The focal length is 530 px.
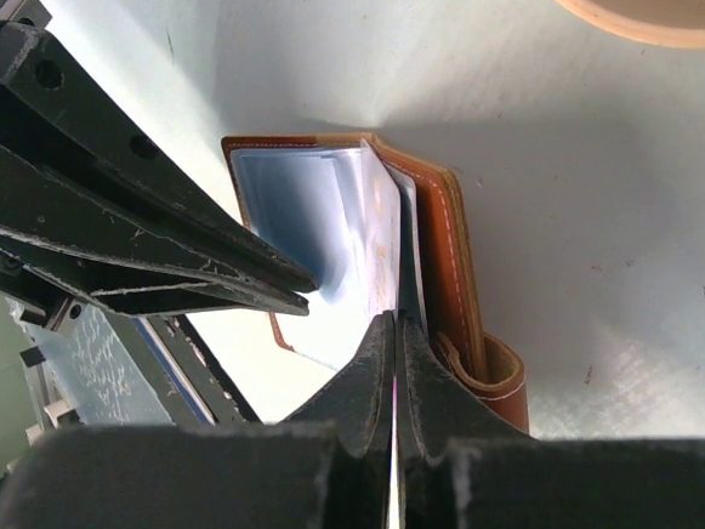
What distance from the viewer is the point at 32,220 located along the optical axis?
0.505ft

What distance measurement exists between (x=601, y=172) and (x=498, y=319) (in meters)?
0.06

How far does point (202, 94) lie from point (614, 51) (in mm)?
186

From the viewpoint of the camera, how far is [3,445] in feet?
5.46

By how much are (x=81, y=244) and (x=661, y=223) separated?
0.16m

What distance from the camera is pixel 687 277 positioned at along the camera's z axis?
11.5cm

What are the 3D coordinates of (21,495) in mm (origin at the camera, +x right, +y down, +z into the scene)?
(-19, 14, 32)

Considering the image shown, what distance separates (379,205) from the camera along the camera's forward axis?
154 mm

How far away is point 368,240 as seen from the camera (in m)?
0.17

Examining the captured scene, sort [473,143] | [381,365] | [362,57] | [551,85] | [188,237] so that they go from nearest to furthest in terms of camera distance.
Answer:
[381,365] < [551,85] < [473,143] < [362,57] < [188,237]

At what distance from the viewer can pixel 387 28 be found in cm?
15.5

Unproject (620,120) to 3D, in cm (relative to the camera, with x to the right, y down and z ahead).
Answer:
(6.2, -3.3, 11.5)

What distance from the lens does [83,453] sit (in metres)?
0.03

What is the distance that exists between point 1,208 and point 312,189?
0.09 metres

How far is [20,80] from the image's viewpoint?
0.15m

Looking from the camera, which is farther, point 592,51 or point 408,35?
point 408,35

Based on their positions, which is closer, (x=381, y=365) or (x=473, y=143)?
(x=381, y=365)

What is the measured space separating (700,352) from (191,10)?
0.747 feet

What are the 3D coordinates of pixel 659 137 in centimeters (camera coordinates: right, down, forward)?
(6.8, -2.8, 11.0)

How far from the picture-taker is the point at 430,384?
0.09 m

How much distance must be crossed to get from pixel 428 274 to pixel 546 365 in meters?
0.05

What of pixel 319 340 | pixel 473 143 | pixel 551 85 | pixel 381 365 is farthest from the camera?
pixel 319 340

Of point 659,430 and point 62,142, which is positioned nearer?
point 659,430
